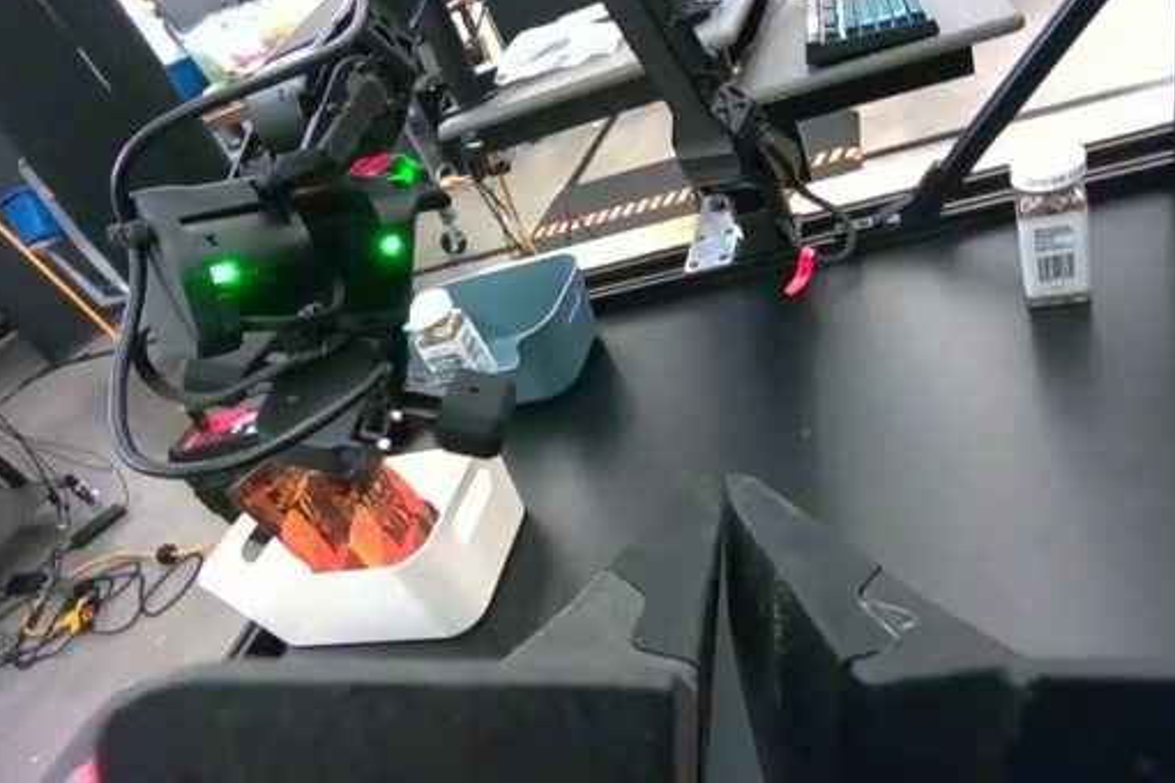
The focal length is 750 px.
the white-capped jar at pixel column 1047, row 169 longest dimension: 11 cm.
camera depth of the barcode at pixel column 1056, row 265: 52 cm.
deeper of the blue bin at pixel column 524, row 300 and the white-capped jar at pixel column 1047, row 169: The blue bin.
